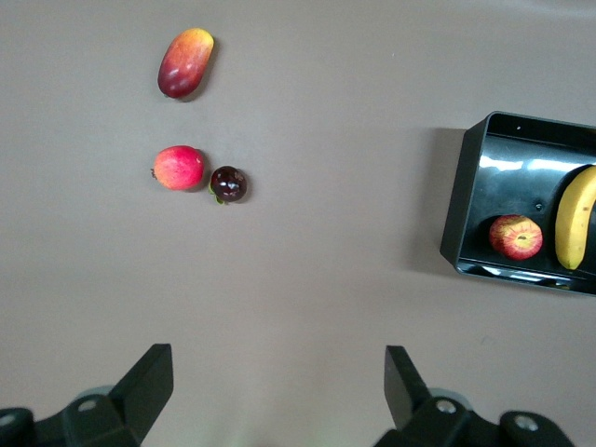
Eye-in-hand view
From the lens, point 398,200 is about 62.9 cm away.
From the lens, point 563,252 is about 59.5 cm away.
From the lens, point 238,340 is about 67.4 cm away.
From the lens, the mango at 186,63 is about 56.9 cm away.
